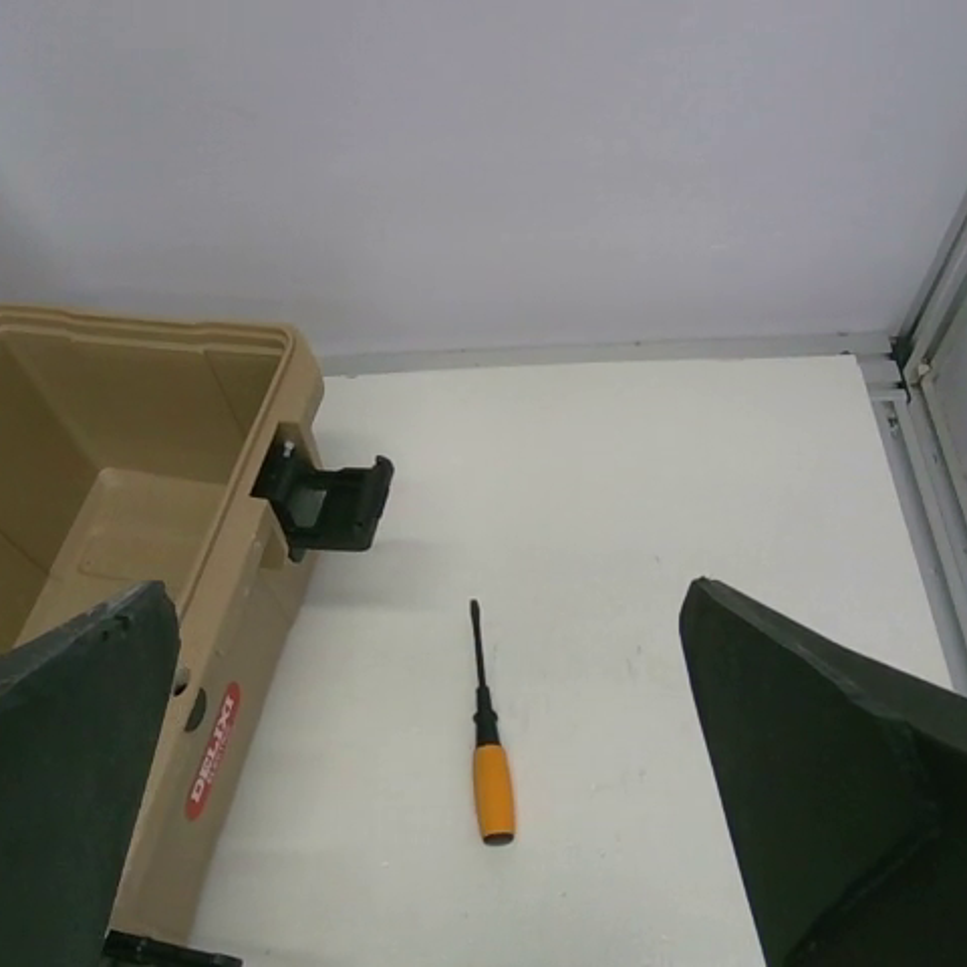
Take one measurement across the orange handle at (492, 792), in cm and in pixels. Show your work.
Real size: about 5.5 cm
Edges: (488, 744), (498, 842)
Size in pixels = sqrt((498 - 488)^2 + (842 - 744)^2) = 99 px
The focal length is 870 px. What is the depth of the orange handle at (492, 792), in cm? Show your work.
Distance = focal length * real size / size in pixels = 870 * 5.5 / 99 = 48.3 cm
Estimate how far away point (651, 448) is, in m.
0.647
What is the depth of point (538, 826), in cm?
50.9
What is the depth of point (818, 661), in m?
0.100
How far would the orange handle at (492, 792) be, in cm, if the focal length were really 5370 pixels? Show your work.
Distance = focal length * real size / size in pixels = 5370 * 5.5 / 99 = 298.3 cm
